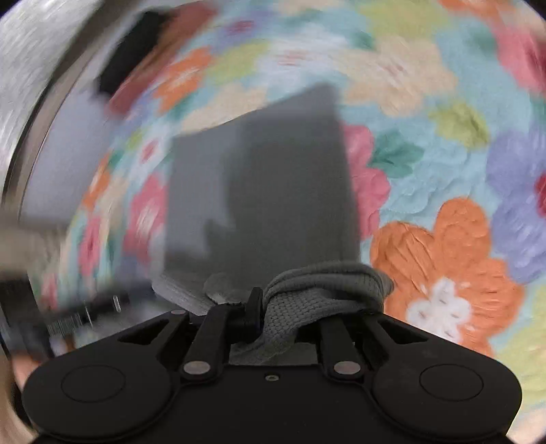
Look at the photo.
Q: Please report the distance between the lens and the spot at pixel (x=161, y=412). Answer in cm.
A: roughly 4.1 centimetres
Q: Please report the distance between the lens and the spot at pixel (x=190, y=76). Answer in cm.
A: roughly 41.8 centimetres
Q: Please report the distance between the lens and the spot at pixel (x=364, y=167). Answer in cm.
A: roughly 22.1 centimetres
